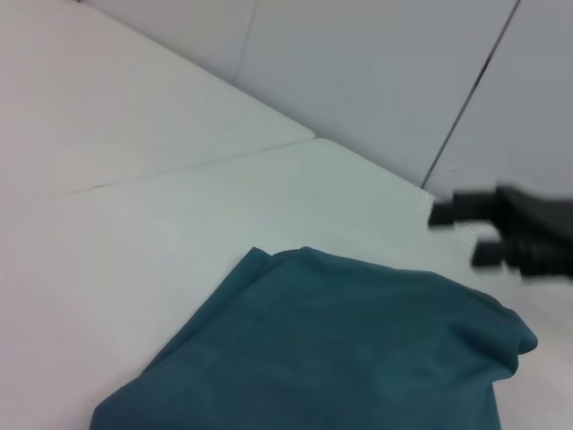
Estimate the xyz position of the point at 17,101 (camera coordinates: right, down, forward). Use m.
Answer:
(-0.284, -0.126, 0.596)

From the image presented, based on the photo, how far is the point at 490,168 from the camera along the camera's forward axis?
2.563 feet

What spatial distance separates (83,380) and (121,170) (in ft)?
0.889

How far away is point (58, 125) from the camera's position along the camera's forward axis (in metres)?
0.579

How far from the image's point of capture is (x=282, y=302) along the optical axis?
44.1 centimetres

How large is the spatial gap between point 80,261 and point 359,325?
22.3 centimetres

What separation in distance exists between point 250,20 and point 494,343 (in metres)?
0.663

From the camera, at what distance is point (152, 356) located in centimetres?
34.8

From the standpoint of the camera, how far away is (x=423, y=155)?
0.824m

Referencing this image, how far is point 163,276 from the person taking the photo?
42.1 centimetres

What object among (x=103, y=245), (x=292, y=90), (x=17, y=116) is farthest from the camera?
(x=292, y=90)

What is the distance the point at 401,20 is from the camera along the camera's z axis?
30.95 inches

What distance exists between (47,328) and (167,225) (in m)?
0.165

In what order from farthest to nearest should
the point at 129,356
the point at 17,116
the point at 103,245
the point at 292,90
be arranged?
the point at 292,90 > the point at 17,116 > the point at 103,245 > the point at 129,356

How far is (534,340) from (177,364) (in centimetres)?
33.1

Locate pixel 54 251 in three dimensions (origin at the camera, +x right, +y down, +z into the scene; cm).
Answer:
(-16.6, 2.4, 40.2)

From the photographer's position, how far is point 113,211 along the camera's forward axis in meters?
0.473

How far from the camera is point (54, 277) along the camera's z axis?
1.243 ft

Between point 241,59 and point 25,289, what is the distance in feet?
2.181

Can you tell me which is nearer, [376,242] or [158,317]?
[158,317]

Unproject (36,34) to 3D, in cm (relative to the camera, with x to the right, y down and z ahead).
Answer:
(-36.2, -27.2, 81.7)

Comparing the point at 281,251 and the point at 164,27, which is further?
the point at 164,27

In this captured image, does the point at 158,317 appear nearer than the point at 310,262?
Yes
